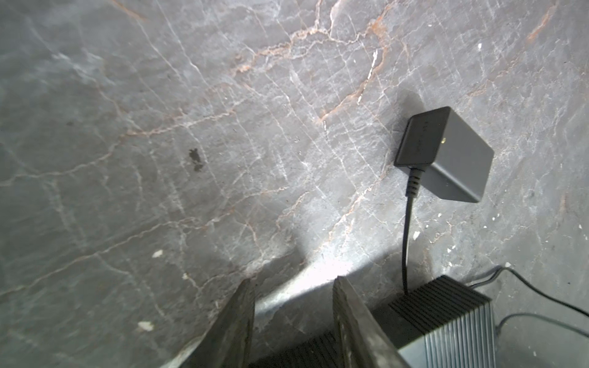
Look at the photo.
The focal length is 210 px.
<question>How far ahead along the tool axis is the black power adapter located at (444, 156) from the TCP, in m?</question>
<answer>Around 0.040 m to go.</answer>
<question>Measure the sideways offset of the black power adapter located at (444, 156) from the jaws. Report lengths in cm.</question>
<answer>8.2 cm to the right.</answer>
